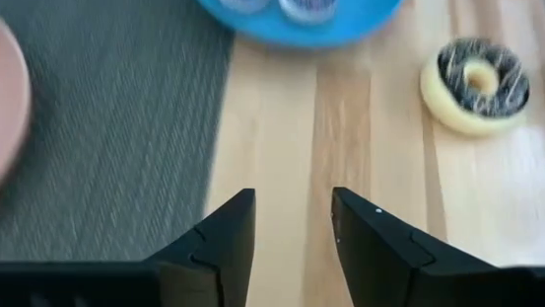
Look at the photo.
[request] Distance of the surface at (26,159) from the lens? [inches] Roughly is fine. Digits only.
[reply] 8
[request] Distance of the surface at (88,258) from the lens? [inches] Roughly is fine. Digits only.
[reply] 7
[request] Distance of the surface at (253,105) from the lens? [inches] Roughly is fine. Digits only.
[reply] 9
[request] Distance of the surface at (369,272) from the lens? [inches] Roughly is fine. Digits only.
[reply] 3
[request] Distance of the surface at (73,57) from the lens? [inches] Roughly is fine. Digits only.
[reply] 9
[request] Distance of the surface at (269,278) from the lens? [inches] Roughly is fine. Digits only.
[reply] 8
